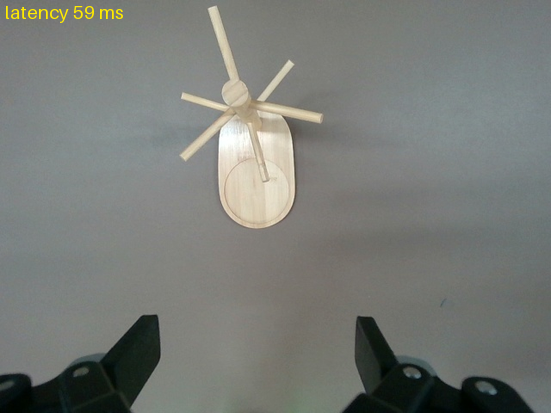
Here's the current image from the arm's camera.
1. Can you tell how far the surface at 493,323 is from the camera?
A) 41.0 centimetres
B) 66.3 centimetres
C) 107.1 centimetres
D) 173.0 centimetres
B)
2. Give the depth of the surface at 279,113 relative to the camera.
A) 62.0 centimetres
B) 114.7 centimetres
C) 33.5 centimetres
C)
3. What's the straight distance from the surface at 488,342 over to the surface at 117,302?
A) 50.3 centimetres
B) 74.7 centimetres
B)
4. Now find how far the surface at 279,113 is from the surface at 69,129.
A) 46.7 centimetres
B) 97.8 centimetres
A)
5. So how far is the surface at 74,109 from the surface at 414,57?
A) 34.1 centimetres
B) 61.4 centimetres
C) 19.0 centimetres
B)
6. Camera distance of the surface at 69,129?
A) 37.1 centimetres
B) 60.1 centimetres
B)
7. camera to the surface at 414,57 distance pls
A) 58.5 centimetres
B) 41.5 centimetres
A)
